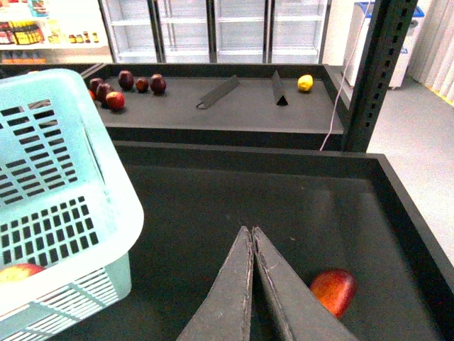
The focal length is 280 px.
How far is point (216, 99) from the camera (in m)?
1.209
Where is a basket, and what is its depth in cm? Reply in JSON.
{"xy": [72, 213], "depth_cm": 43.0}
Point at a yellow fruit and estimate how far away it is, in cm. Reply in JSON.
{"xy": [306, 81], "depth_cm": 124.3}
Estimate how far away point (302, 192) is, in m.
0.723
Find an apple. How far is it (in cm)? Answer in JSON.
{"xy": [335, 285], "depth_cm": 45.0}
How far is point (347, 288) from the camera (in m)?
0.453
